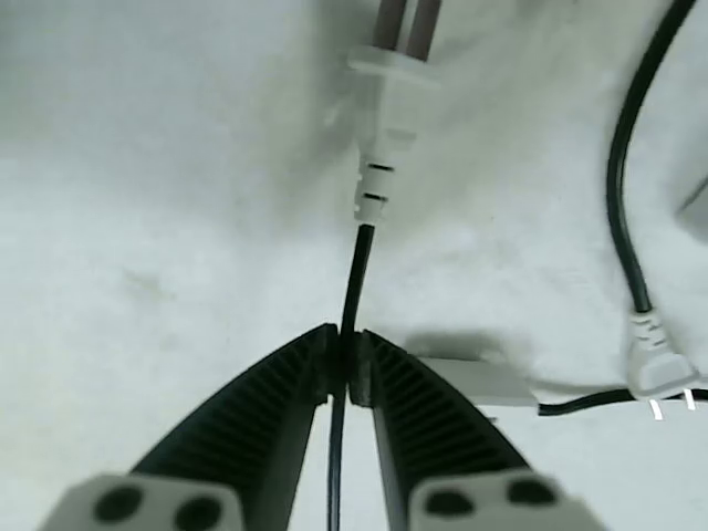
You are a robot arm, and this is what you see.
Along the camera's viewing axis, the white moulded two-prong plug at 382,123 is 11.6 cm out.
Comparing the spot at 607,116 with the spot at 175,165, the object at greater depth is the spot at 607,116.
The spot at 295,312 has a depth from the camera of 15.5 cm.
